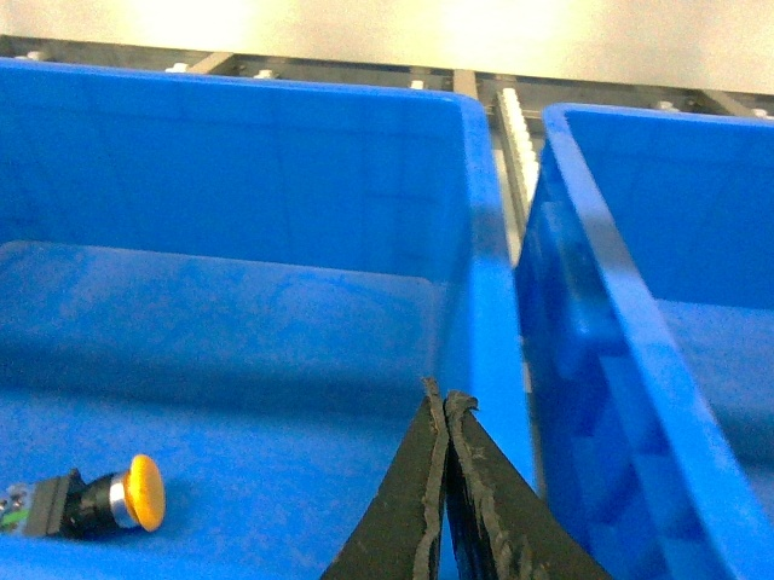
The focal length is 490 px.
Need to know how long the yellow cap is before moving on. (Unit: cm)
3.9 centimeters

Does the yellow cap or the blue crate seen at <681, 393> sit farther from the camera?
the yellow cap

What's the straight distance from the yellow cap seen at <143, 486> over to the blue crate seen at <681, 393> (cm)?
24.3 centimeters

